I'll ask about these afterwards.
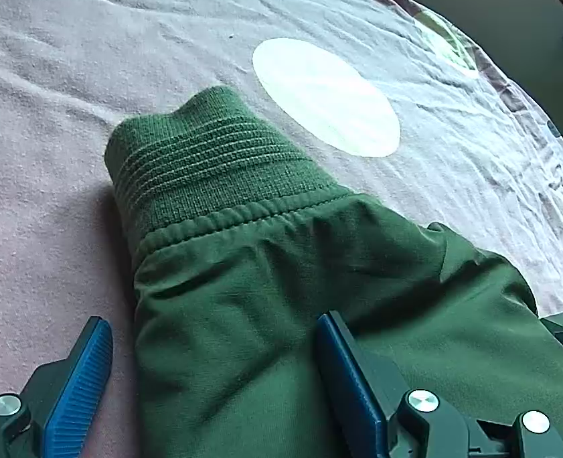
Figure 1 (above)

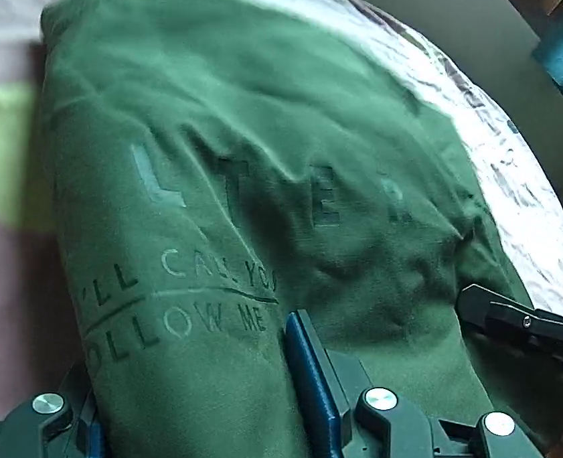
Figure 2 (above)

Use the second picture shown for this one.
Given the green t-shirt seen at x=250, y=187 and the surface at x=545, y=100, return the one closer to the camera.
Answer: The green t-shirt seen at x=250, y=187
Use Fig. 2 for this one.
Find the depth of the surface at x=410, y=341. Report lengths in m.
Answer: About 0.170 m
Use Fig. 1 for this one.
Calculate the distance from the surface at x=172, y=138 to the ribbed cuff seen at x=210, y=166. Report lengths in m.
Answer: About 0.016 m
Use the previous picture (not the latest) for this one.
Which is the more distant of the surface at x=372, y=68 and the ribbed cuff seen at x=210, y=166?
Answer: The surface at x=372, y=68
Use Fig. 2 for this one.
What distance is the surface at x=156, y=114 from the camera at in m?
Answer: About 0.124 m
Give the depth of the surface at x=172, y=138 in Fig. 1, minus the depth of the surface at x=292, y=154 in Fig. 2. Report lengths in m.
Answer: -0.028 m
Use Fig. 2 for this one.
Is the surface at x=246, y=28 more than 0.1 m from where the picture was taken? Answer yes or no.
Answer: Yes
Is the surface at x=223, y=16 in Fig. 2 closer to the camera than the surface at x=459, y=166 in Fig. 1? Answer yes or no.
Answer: Yes
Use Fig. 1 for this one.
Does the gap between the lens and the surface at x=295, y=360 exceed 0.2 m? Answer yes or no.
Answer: No
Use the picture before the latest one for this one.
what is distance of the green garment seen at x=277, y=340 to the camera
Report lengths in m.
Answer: About 0.118 m
